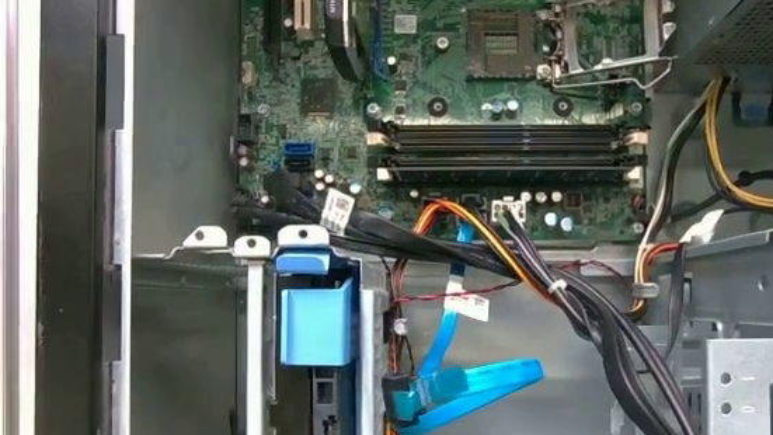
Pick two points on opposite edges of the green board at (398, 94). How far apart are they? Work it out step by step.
True span ~ 24.0 cm
Endpoints: (242, 94), (641, 94)
Span in the image = 641 - 242 = 399 px
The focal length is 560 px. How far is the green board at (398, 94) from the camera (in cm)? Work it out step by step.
Distance from the camera = focal length * true span / span in the image = 560 * 24.0 / 399 = 33.7 cm
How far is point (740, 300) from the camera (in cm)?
22.7
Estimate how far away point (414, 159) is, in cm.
32.3
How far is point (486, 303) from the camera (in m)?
0.289
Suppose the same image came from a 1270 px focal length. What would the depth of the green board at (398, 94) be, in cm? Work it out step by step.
Distance from the camera = focal length * true span / span in the image = 1270 * 24.0 / 399 = 76.4 cm
